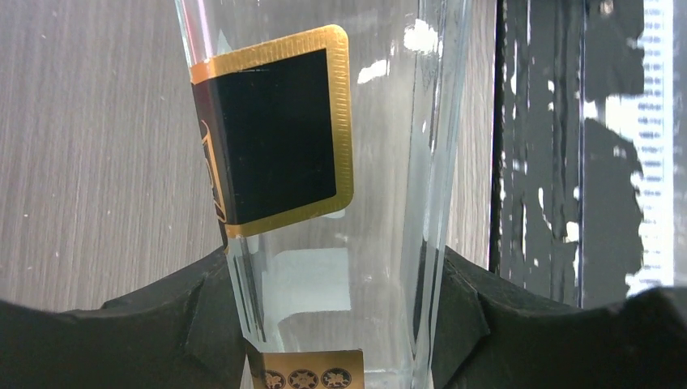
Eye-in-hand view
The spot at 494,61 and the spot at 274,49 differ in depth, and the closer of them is the spot at 274,49.
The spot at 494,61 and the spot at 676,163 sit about sixteen centimetres from each other.
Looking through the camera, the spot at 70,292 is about twenty-eight centimetres away.
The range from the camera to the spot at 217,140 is eight centimetres.
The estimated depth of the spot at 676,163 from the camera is twenty-six centimetres.
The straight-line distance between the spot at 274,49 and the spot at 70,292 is thirty-one centimetres.
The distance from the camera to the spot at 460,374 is nine centimetres.
